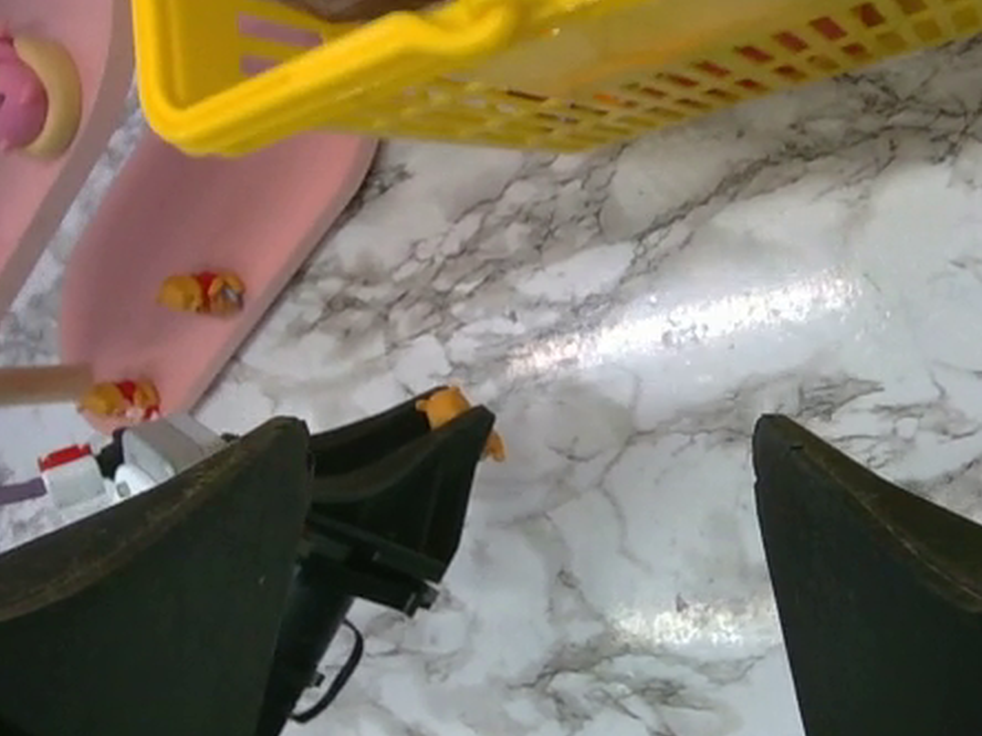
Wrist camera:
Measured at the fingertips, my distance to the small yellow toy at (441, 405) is 30 cm.
